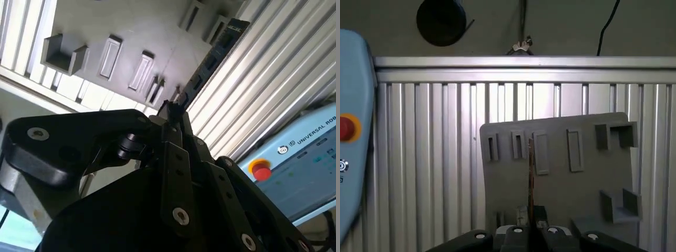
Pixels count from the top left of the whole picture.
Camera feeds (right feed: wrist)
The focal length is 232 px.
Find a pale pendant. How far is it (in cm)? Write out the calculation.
Position in the image: (344, 176)
Opposite edges: (350, 30), (350, 227)
Apparent size = 227 − 30 = 197 px
Physical size ≈ 25.5 cm
Depth = focal length × physical size / apparent size = 232 × 25.5 / 197 = 30.0 cm
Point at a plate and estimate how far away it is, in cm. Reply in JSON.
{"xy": [575, 187], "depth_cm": 32.1}
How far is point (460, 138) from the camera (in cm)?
32.7
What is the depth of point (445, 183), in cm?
33.0
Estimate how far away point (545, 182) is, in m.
0.321
